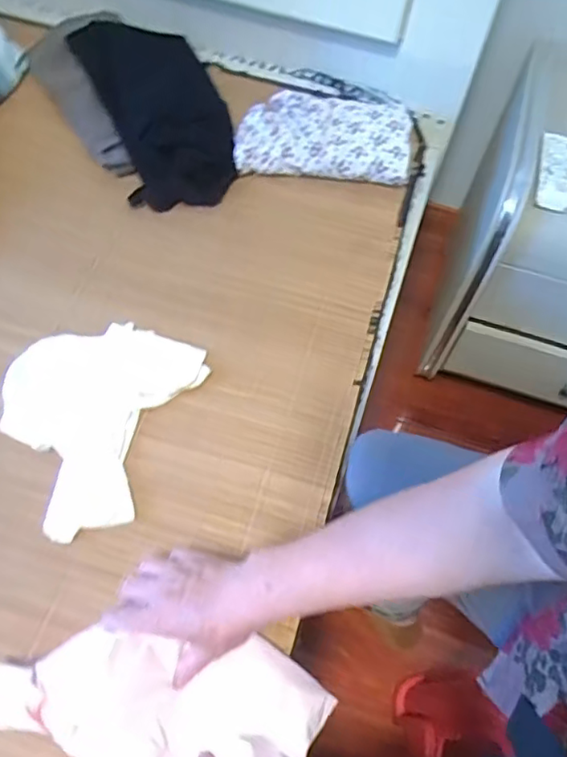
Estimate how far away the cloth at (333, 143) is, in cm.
87.5
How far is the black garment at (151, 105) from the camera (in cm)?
89.5
